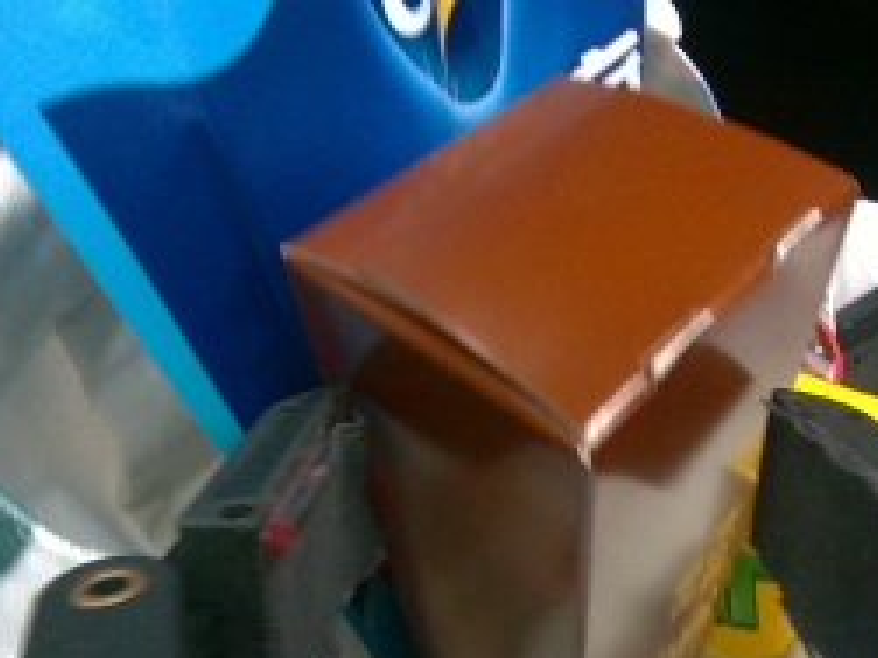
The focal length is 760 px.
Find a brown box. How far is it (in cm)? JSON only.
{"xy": [557, 292], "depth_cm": 9.9}
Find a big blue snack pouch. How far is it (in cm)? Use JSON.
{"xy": [197, 120], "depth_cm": 9.1}
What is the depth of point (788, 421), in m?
0.093
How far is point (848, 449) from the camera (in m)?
0.085
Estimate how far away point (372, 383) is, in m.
0.095
